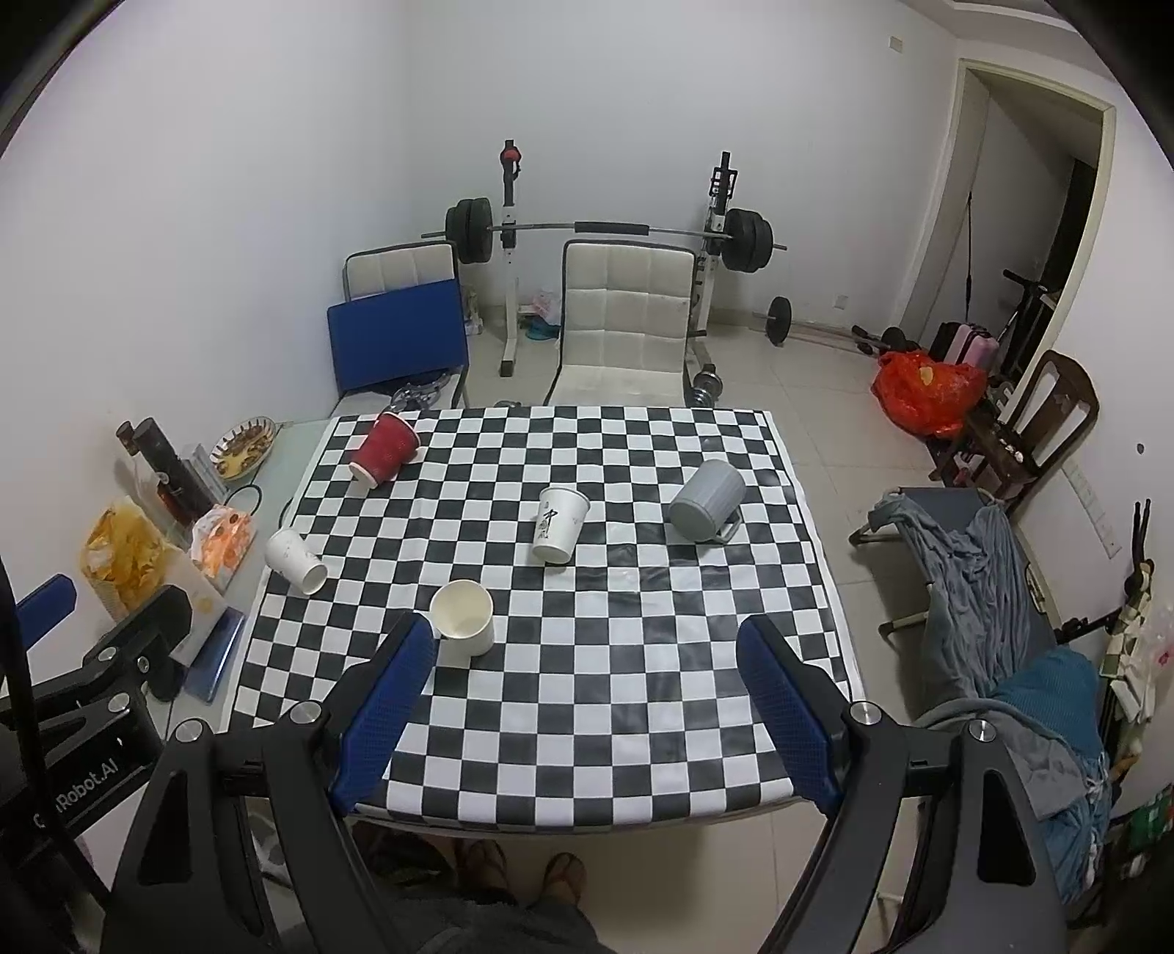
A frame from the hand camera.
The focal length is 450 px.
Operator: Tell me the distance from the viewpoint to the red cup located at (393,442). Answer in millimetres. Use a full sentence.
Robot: The range from the camera to the red cup located at (393,442) is 709 mm.
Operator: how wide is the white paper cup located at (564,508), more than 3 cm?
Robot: Yes.
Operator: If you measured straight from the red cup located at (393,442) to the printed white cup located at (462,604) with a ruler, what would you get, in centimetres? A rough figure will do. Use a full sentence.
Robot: Measured in 3D, the distance from the red cup located at (393,442) to the printed white cup located at (462,604) is 35 cm.
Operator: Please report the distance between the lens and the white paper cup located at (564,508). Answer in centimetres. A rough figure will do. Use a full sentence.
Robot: The estimated depth of the white paper cup located at (564,508) from the camera is 62 cm.
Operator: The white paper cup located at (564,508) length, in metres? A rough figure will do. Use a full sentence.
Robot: The longest visible dimension of the white paper cup located at (564,508) is 0.11 m.
